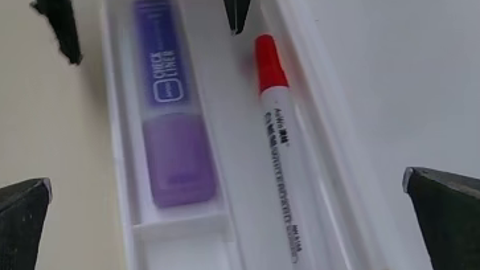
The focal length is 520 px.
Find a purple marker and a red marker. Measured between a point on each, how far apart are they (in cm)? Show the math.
Purple marker: pixel (179, 155), depth ≈ 20.5 cm
Red marker: pixel (306, 232), depth ≈ 20.1 cm
Offset across the image ≈ 5.7 cm
Depth offset = 20.5 - 20.1 = 0.4 cm
Straight-line distance = √(offset across the image² + depth offset²) = √(5.7² + 0.4²) = 5.7 cm
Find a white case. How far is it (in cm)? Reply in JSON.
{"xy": [440, 49], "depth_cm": 18.4}
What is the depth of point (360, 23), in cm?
22.3
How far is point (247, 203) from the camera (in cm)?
21.6
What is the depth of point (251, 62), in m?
0.252
